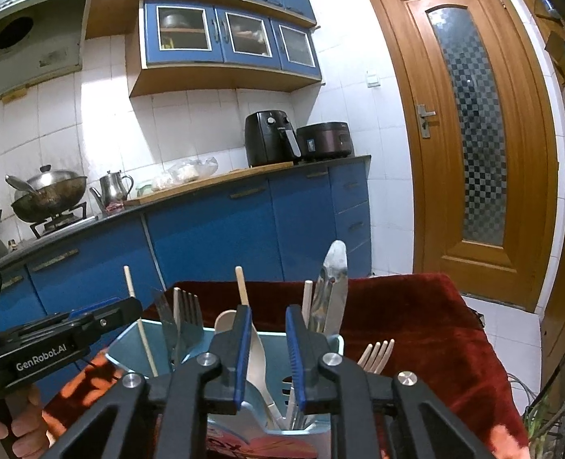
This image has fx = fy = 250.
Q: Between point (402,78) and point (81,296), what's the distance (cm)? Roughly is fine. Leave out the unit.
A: 165
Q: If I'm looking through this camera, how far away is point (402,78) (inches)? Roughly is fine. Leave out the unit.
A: 42
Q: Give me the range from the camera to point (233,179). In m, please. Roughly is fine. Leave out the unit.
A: 0.79
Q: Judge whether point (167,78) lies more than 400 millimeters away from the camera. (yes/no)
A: Yes.
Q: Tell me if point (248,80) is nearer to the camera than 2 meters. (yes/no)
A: Yes.
